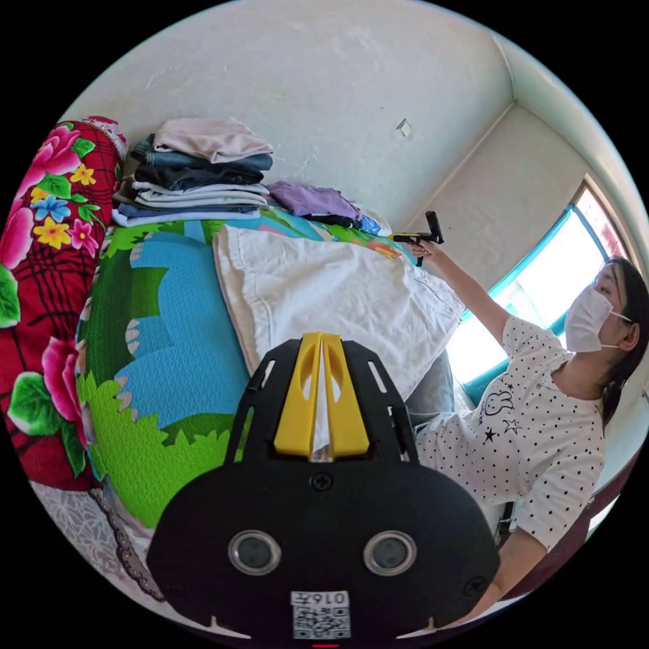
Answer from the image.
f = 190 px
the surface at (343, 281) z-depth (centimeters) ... 47.0
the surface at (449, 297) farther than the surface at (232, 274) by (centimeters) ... 58.1
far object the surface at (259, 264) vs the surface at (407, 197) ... surface at (407, 197)
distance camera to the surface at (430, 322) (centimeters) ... 61.4
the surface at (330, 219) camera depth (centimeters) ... 73.8
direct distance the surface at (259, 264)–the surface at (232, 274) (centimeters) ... 6.5
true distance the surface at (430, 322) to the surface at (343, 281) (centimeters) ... 36.9
